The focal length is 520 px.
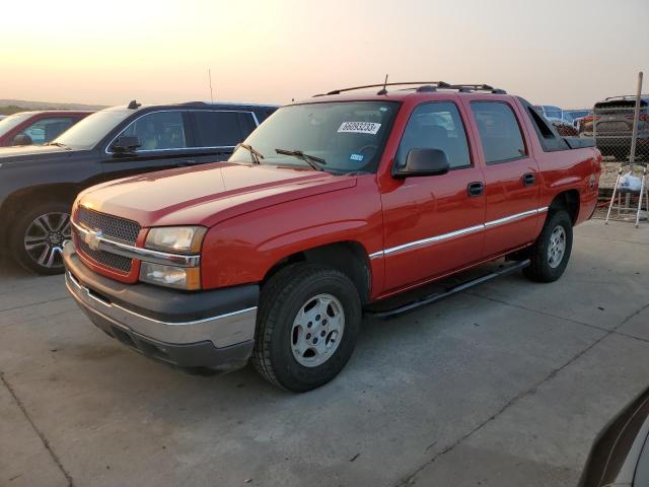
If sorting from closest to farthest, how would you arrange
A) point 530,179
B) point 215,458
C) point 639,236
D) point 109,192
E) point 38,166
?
point 215,458
point 109,192
point 530,179
point 38,166
point 639,236

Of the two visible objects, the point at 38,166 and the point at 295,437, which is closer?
the point at 295,437

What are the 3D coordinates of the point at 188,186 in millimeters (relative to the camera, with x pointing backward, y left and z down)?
(-3324, 871, -366)

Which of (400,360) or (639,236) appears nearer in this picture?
(400,360)

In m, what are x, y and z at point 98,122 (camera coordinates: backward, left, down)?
(-6.44, 2.79, -1.50)

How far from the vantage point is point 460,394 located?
320cm

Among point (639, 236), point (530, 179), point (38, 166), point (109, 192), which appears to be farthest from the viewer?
point (639, 236)

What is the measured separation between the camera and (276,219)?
2.85 m

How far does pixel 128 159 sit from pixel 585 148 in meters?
5.08

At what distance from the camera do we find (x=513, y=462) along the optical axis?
2.58 meters

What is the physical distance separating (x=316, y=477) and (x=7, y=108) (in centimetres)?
5795

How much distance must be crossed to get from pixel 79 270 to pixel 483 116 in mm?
3299

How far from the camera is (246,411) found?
3061 mm

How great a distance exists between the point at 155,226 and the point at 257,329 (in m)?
0.79

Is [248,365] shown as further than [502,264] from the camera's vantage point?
No

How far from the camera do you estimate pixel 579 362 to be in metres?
3.60

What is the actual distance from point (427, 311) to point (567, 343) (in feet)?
3.73

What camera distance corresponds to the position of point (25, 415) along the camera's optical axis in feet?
9.92

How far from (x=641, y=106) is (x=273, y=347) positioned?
13137 millimetres

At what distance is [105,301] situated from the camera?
9.82 feet

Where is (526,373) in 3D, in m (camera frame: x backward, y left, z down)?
(-3.45, -1.34, 0.86)

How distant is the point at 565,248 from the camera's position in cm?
543

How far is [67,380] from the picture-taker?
341 centimetres
